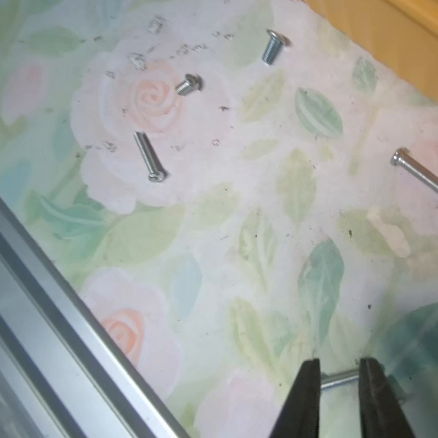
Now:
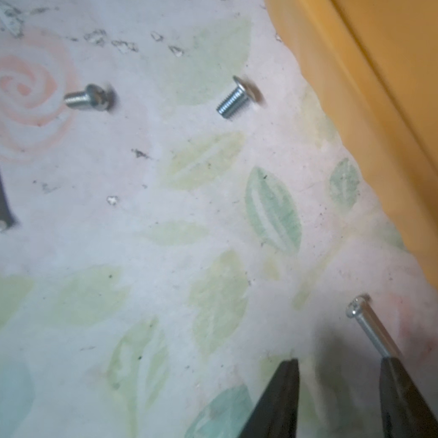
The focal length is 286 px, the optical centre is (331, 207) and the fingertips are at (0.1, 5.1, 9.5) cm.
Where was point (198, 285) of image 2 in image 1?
[280, 179]
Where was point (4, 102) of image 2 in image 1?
[146, 108]
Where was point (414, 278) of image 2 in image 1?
out of view
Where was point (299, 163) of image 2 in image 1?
[327, 74]
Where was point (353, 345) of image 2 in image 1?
[404, 188]
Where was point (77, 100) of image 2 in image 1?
[182, 87]
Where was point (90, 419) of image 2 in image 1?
[236, 282]
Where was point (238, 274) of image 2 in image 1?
[305, 163]
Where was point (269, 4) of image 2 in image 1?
out of view
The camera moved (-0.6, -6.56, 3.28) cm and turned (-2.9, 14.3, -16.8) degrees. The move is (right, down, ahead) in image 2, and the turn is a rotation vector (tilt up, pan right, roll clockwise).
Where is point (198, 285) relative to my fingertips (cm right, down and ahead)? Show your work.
In image 1: (280, 179)
Lens distortion: small
With the camera's turn undone = (280, 179) rotated by (2.9, -14.3, 16.8) degrees = (215, 136)
Parallax in y = 136 − 285 = -149 px
Pixels from centre = 136 − 207 = -71 px
Depth = (focal length × move down − pixels from centre × move ahead) ÷ parallax = (286 × (-6.56) − (-71) × 3.28) ÷ (-149) = (-1876.16 − (-232.88)) ÷ (-149) = -1643.28 ÷ (-149) = 11.0 cm
Right of the camera ≈ -5.2 cm
Down from the camera ≈ 2.8 cm
From the fingertips = (right, down, depth) − fingertips = (-5.2, 2.8, 11.0) − (0.1, 5.1, 9.5) = (-5.3, -2.3, 1.5) cm
If I closed now, would that point be between the fingertips? no
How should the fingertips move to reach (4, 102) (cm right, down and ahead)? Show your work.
In image 1: (146, 108)
Lens distortion: small
With the camera's turn undone = (146, 108) rotated by (2.9, -14.3, 16.8) degrees = (69, -6)
Parallax in y = -6 − 102 = -108 px
Pixels from centre = -6 − 207 = -213 px
Depth = (focal length × move down − pixels from centre × move ahead) ÷ parallax = (286 × (-6.56) − (-213) × 3.28) ÷ (-108) = (-1876.16 − (-698.64)) ÷ (-108) = -1177.52 ÷ (-108) = 10.9 cm
Right of the camera ≈ -12.5 cm
Down from the camera ≈ -3.8 cm
From the fingertips = (right, down, depth) − fingertips = (-12.5, -3.8, 10.9) − (0.1, 5.1, 9.5) = (-12.6, -8.9, 1.4) cm
If I closed now, would that point be between the fingertips? no
